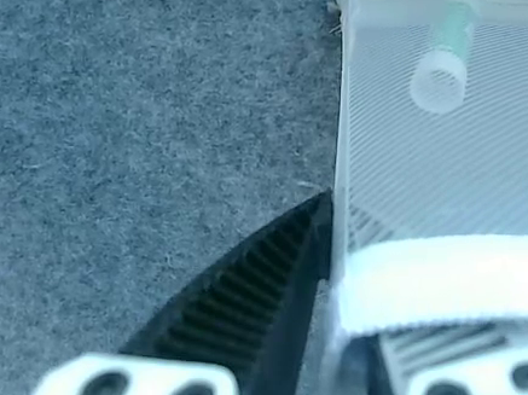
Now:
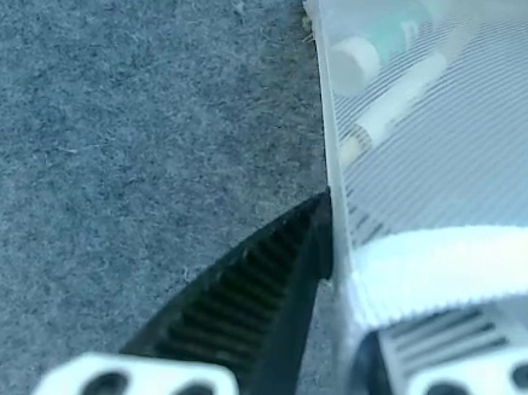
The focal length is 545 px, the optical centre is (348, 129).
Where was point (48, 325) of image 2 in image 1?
[53, 333]
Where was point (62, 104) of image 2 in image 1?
[15, 124]
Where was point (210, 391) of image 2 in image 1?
on the gripper
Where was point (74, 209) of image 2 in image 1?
[51, 221]
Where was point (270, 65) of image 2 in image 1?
[207, 45]
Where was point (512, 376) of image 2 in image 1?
on the gripper
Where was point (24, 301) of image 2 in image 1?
[25, 315]
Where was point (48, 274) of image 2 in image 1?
[42, 286]
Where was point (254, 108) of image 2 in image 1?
[200, 91]
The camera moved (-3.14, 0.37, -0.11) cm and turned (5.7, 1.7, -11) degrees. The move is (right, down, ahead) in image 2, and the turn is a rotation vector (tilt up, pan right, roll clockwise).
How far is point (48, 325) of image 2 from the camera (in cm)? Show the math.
Match in image 1: (53, 333)
Lens distortion: small
Without the rotation = (53, 333) rotated by (-5.7, -1.7, 11) degrees = (-21, 335)
Shift in x = -21 - 48 = -69 px
Pixels from centre = -21 - 348 = -369 px
Depth = (focal length * move right - pixels from centre * move ahead) / shift = (545 * (-3.14) - (-369) * (-0.11)) / (-69) = (-1711.3 - 40.59) / (-69) = -1751.89 / (-69) = 25.4 cm
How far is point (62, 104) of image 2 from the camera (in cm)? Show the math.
Match in image 1: (15, 124)
Lens distortion: small
Without the rotation = (15, 124) rotated by (-5.7, -1.7, 11) degrees = (-5, 112)
Shift in x = -5 - 62 = -67 px
Pixels from centre = -5 - 348 = -353 px
Depth = (focal length * move right - pixels from centre * move ahead) / shift = (545 * (-3.14) - (-353) * (-0.11)) / (-67) = (-1711.3 - 38.83) / (-67) = -1750.13 / (-67) = 26.1 cm
